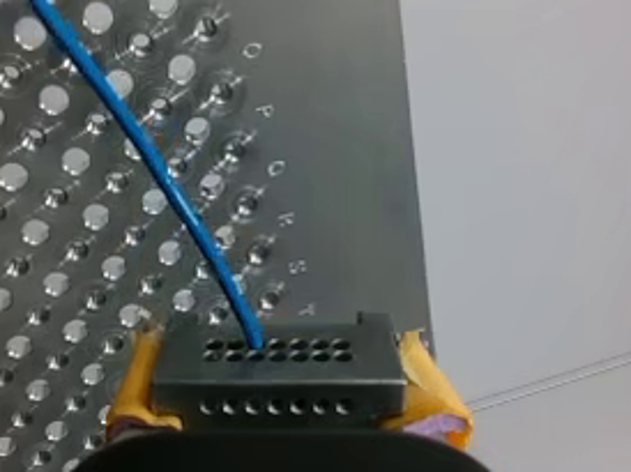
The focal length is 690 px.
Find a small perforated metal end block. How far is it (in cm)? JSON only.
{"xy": [321, 381], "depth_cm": 10.8}
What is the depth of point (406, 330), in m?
0.28
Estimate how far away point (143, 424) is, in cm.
10.9
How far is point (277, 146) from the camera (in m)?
0.23
